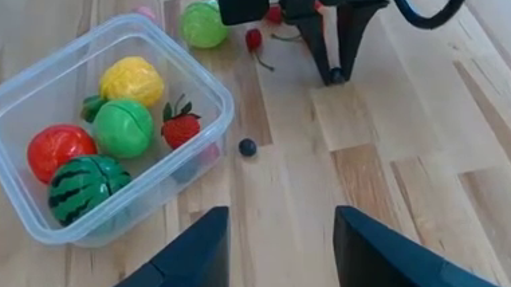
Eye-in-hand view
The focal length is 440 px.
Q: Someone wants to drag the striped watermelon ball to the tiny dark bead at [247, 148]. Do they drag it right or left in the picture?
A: right
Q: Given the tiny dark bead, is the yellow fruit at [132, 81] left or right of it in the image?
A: left
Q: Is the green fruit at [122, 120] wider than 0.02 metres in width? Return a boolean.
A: true
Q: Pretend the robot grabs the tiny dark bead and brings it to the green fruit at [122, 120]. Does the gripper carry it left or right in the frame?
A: left
